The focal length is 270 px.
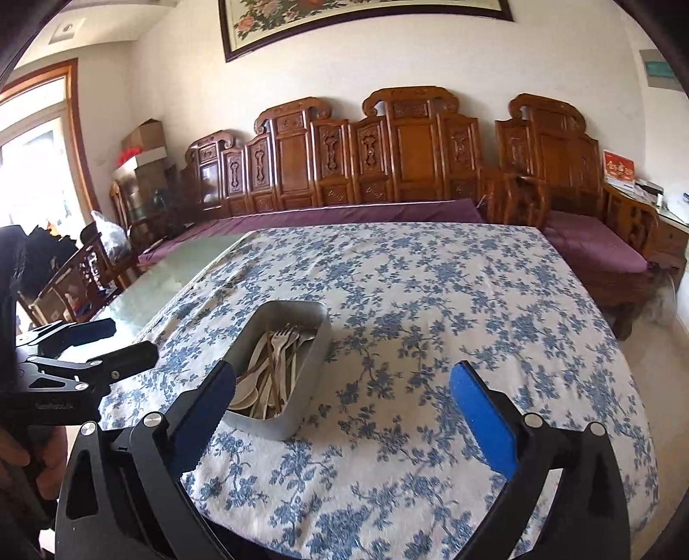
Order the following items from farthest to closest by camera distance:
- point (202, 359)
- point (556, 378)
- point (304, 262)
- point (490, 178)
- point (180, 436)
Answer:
point (490, 178) > point (304, 262) > point (202, 359) > point (556, 378) > point (180, 436)

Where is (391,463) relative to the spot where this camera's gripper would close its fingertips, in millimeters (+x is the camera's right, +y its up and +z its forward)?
(51, -148, 108)

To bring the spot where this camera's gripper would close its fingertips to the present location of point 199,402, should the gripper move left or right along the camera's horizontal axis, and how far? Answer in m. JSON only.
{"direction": "left", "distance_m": 0.053}

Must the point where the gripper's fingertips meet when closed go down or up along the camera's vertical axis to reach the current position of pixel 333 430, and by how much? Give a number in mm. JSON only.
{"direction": "down", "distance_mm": 129}

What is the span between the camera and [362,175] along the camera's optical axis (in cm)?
135.4

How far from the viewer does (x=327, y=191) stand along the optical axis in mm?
1447

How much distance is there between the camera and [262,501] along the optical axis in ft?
0.69

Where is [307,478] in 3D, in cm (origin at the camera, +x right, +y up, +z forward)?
(-3.9, -20.3, 23.4)

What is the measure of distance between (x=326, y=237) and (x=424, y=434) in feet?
2.00

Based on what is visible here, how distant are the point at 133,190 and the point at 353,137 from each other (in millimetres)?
1691

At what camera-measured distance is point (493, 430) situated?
7.2 cm

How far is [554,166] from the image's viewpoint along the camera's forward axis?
970 millimetres

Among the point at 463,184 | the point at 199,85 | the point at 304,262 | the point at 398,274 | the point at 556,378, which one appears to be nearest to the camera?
the point at 556,378

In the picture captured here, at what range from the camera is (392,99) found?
1.13 meters

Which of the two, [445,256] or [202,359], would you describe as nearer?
[202,359]

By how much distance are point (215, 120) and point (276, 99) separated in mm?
529

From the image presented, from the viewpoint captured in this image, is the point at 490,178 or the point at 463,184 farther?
the point at 463,184

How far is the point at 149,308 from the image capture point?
596mm

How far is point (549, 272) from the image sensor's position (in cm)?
46.1

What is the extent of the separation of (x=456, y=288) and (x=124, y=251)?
2.05 m

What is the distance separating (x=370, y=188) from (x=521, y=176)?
0.81 metres

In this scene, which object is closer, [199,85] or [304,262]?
[304,262]

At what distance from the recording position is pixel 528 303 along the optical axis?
40.0cm

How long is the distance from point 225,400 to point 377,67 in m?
1.62

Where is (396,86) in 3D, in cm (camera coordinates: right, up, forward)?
(29.4, 111.1, 111.0)

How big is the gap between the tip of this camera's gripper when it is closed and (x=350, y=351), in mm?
265

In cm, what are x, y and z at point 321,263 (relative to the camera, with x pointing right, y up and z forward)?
(-5.1, 6.4, 63.0)
